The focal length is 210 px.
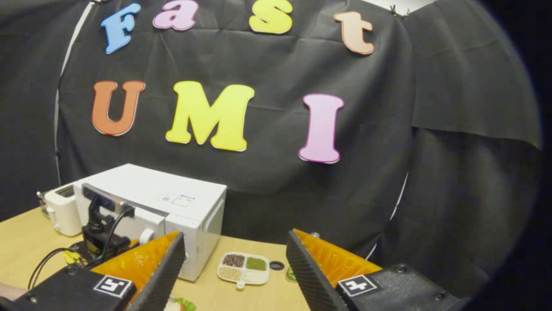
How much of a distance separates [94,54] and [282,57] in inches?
39.73

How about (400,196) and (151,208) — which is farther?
(400,196)

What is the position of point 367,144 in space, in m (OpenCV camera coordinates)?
(0.393, -0.052, 0.815)

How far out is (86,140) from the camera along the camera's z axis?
740mm

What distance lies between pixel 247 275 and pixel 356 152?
0.651m

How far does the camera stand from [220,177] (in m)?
0.832

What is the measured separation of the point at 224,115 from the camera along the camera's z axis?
81.6cm

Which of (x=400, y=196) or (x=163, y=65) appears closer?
(x=163, y=65)

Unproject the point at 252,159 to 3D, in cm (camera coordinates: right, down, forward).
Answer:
(-9.3, 1.9, 82.4)

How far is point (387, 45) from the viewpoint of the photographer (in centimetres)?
73.5

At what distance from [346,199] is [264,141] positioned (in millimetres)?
455

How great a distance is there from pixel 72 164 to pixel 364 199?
154.9 centimetres

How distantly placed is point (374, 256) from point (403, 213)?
0.999ft

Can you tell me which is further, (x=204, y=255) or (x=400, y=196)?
(x=400, y=196)

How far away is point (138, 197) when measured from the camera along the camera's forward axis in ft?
1.431

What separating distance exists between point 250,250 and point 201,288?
0.843 feet

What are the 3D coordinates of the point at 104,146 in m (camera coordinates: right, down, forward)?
(-0.840, -0.054, 0.770)

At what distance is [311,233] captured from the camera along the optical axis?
873 millimetres

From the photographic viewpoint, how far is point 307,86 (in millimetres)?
794

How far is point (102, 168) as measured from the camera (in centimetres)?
78.2

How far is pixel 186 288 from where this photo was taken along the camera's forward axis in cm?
40.1
